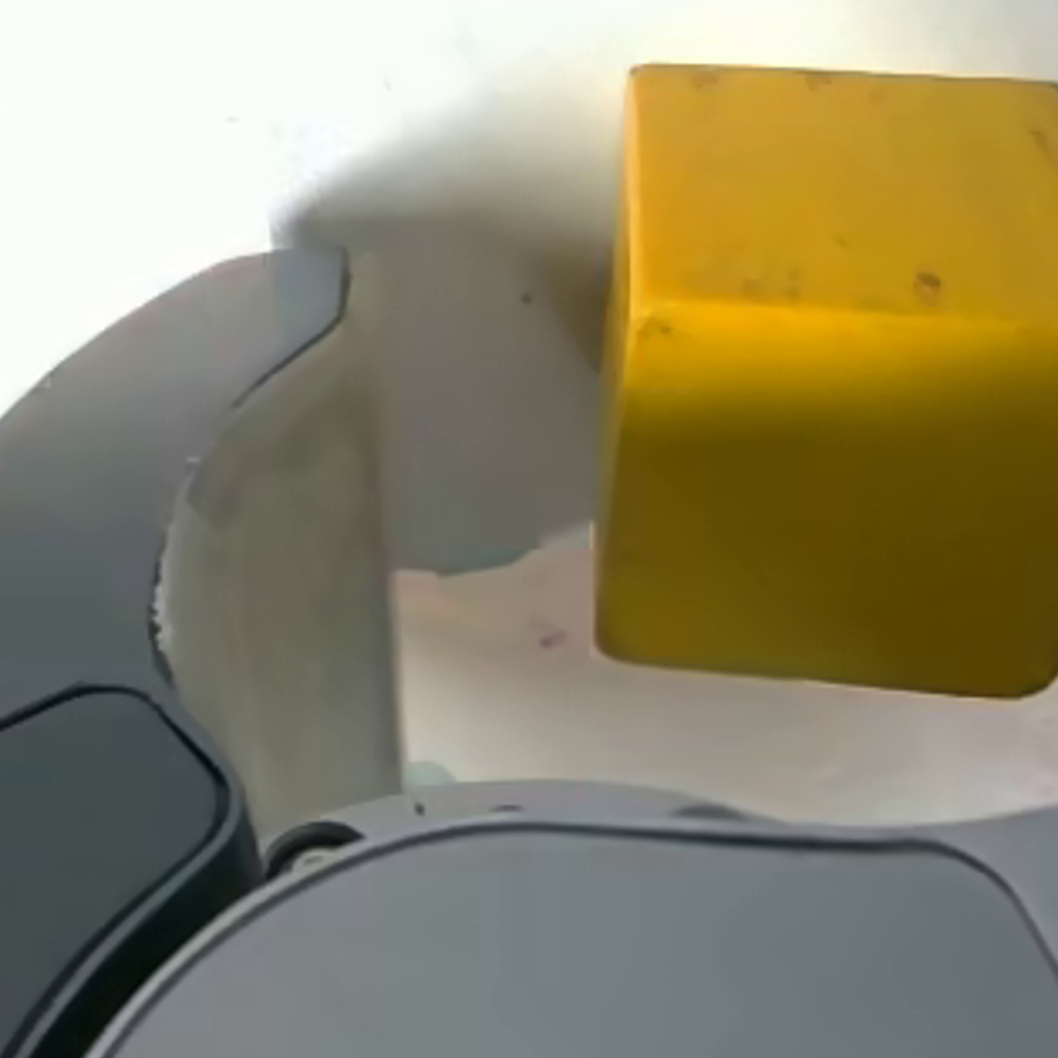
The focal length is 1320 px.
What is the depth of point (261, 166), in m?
0.14
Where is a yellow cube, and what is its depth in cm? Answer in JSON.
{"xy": [881, 392], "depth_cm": 9.2}
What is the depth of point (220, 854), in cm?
6.6
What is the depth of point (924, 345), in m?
0.09
